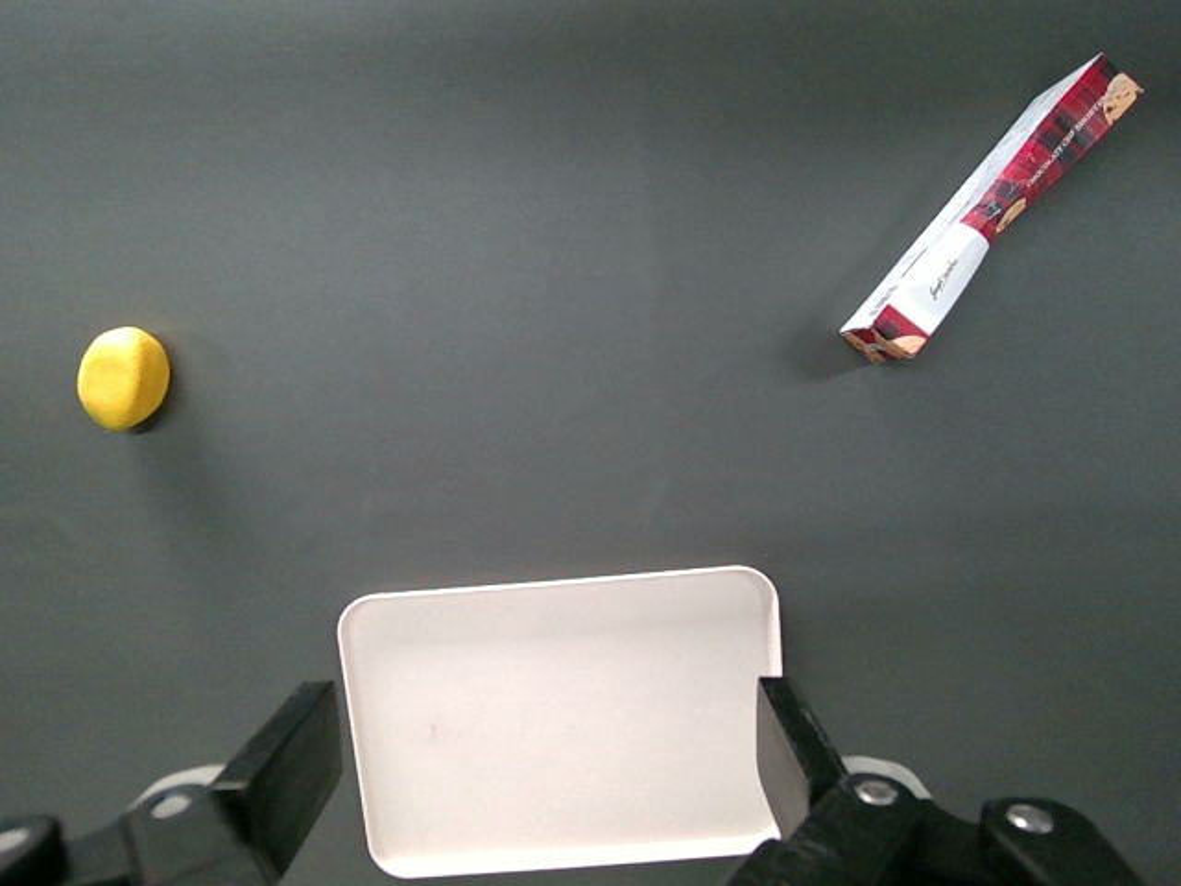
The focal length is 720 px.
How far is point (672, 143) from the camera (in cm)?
56.7
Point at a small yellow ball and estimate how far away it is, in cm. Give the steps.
Pixel: (124, 377)
Opposite edges: (94, 422), (152, 335)
Apparent span = √((152 - 94)² + (422 - 335)²) = 105 px
True span ≈ 8.4 cm
Distance = focal length · true span / apparent span = 720 · 8.4 / 105 = 57.6 cm
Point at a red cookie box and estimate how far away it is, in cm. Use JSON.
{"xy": [993, 209], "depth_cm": 49.6}
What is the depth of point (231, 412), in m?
0.60
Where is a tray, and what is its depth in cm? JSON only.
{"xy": [563, 718], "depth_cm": 62.1}
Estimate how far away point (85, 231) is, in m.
0.58
